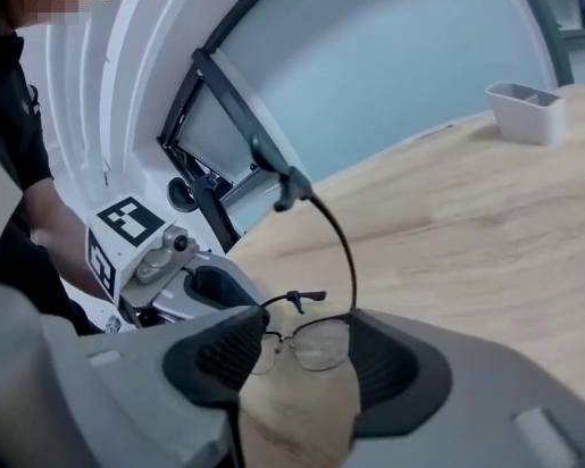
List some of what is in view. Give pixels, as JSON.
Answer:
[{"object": "glasses", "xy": [304, 343]}, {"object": "small white tray", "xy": [527, 111]}]

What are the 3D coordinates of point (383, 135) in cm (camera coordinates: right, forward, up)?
(49.0, 77.1, 53.0)

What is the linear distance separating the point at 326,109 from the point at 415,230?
3.003 feet

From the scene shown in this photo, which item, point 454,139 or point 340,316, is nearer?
point 340,316

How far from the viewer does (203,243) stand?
61.15 inches

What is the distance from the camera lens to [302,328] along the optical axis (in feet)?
0.573

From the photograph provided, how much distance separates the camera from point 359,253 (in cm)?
21.2

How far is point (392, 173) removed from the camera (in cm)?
32.9

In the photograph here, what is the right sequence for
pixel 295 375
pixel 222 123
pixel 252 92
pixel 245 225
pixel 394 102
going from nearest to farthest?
pixel 295 375 < pixel 394 102 < pixel 252 92 < pixel 222 123 < pixel 245 225

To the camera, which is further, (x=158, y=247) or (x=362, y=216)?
(x=362, y=216)

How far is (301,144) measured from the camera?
3.238 ft

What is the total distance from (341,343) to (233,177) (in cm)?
191.9

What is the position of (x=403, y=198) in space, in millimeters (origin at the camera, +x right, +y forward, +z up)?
(177, 239, 56)

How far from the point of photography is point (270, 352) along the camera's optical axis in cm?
17.1

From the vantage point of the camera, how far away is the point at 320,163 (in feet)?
3.350

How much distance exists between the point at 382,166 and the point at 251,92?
98.7 centimetres

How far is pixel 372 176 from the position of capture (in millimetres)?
379

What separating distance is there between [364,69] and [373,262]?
965mm
